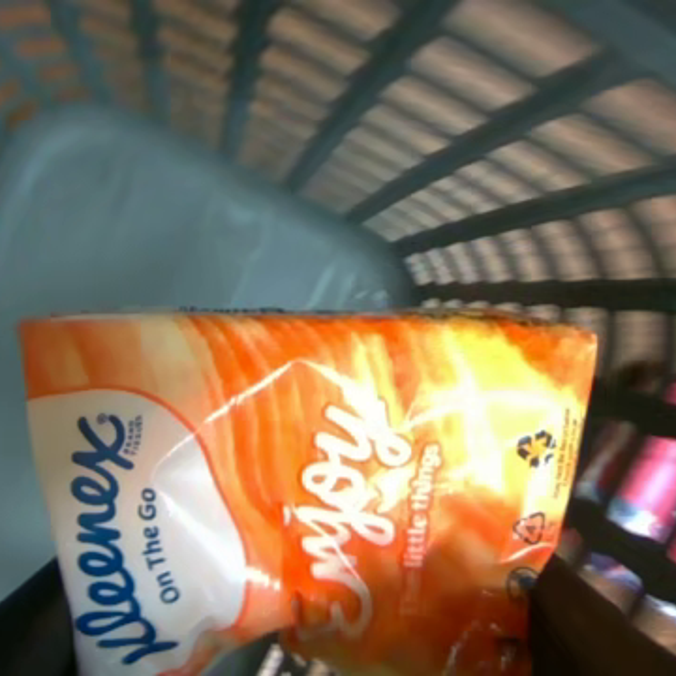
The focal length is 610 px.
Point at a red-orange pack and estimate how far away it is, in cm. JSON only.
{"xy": [305, 468], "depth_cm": 6.5}
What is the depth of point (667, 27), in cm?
10.0
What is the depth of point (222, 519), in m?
0.06
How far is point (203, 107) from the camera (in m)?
0.25
